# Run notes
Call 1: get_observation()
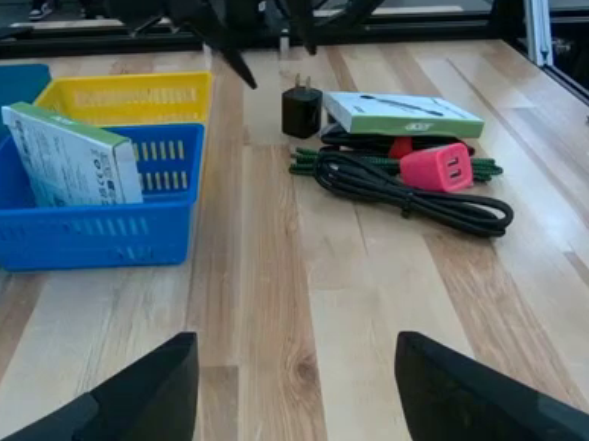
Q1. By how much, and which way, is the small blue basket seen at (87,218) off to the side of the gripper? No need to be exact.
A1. 116 mm left, more or less.

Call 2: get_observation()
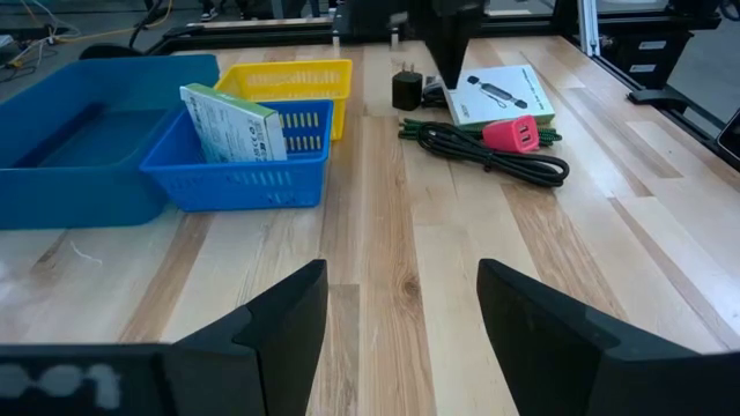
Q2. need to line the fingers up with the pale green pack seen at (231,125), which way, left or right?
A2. Easy: left.

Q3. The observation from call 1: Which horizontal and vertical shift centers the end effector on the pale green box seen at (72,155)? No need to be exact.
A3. It needs 131 mm left and 16 mm up.

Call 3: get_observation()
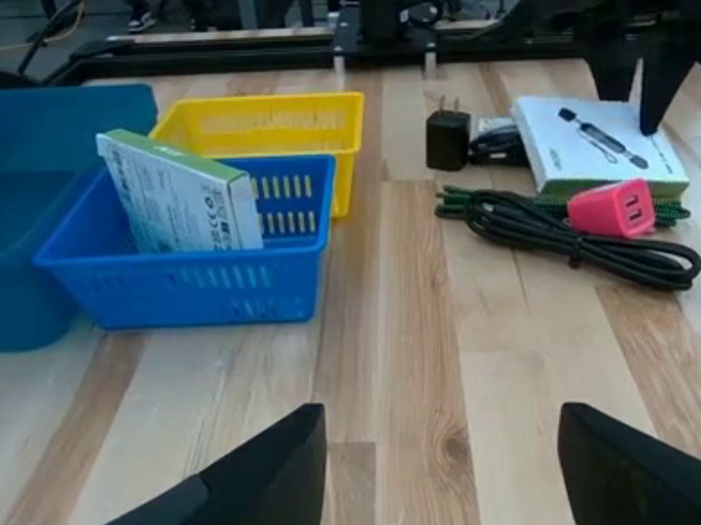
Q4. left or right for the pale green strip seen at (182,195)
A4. I'd say left.

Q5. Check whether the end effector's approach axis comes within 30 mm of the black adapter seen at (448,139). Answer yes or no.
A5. No.

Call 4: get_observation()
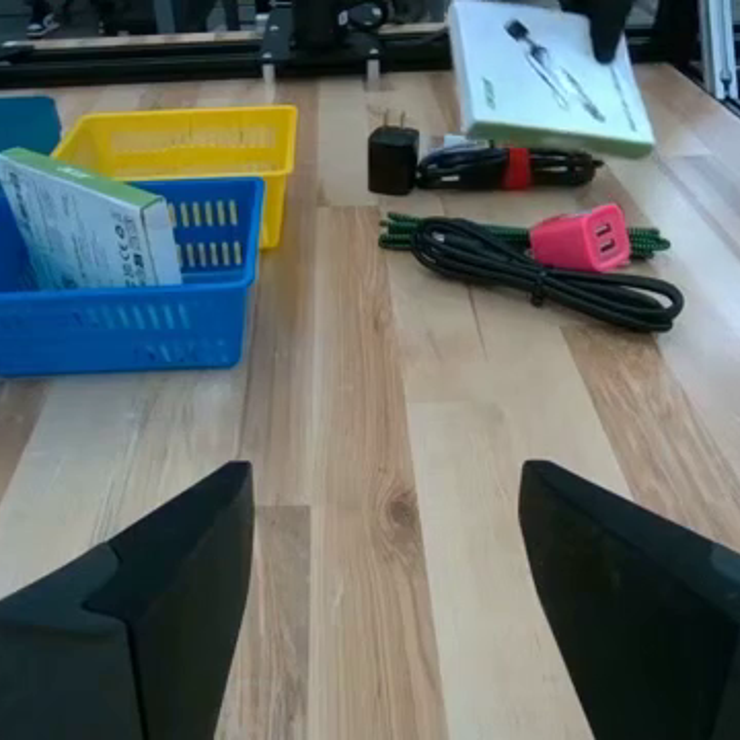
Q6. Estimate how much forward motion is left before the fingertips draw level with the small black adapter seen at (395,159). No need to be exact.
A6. Approximately 396 mm.

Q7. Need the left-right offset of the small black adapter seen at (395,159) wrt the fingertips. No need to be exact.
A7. Something like 32 mm right.

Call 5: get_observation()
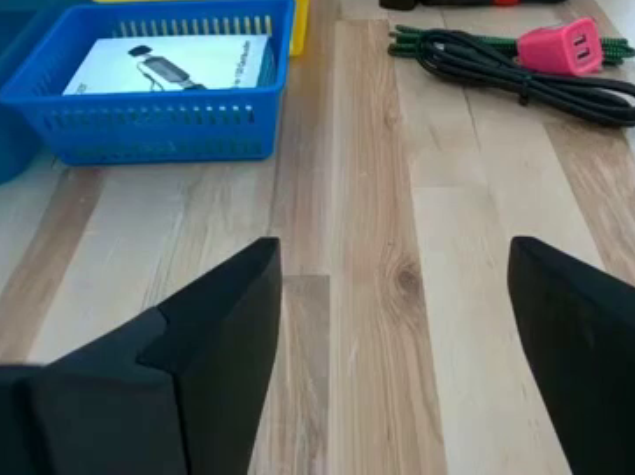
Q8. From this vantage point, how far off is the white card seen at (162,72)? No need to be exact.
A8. About 350 mm from the camera.

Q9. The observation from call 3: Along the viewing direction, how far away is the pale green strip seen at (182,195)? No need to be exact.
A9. 317 mm or so.

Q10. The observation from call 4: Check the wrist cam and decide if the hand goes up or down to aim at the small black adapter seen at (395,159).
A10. Go up to aim at the small black adapter seen at (395,159).

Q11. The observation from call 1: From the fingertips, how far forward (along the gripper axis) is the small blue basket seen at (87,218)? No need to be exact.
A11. Around 199 mm to go.

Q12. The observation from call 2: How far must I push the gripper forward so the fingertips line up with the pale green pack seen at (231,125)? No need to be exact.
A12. Something like 230 mm.

